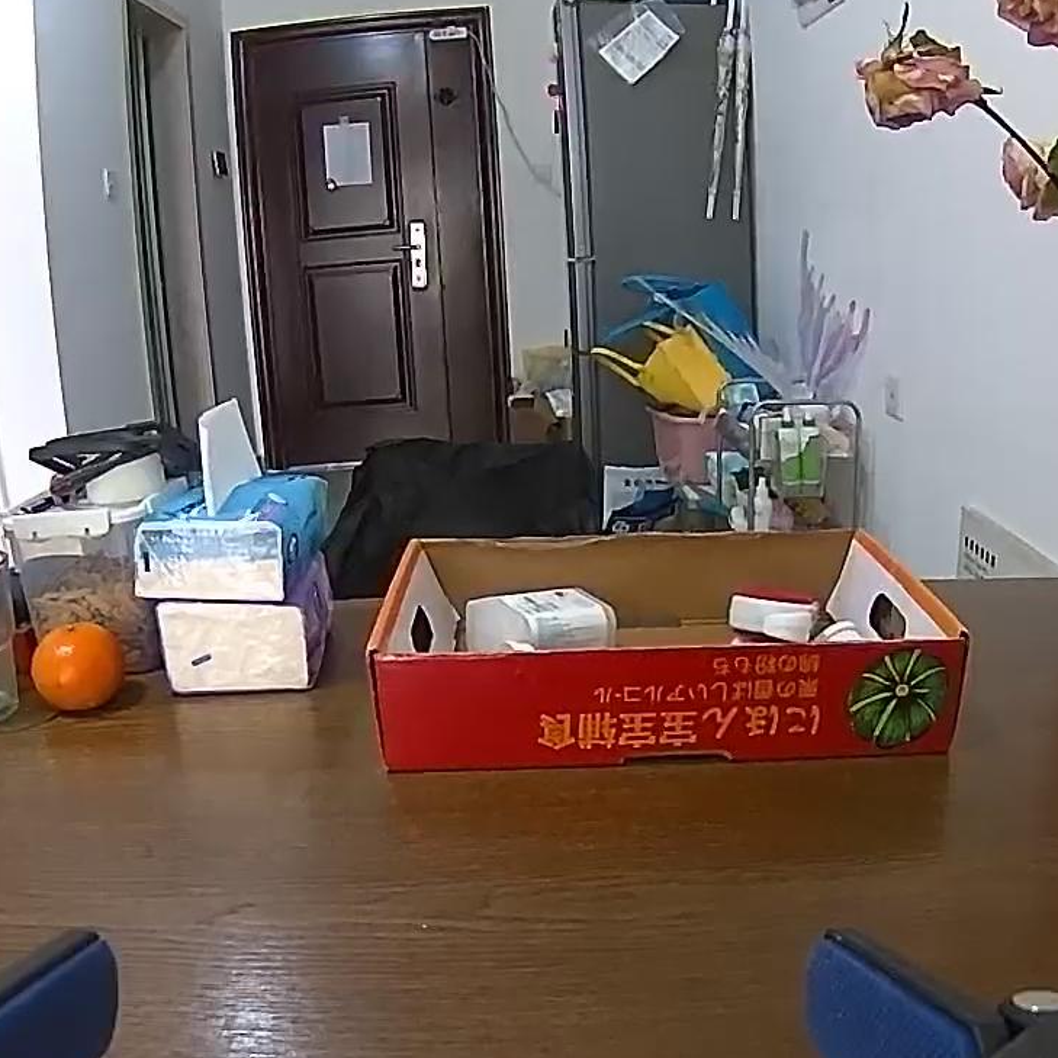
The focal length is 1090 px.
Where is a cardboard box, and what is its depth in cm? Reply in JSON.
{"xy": [675, 690], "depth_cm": 58.1}
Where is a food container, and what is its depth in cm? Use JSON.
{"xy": [71, 552], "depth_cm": 74.1}
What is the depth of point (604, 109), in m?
2.959
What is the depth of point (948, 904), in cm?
45.7
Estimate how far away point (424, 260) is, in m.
4.802
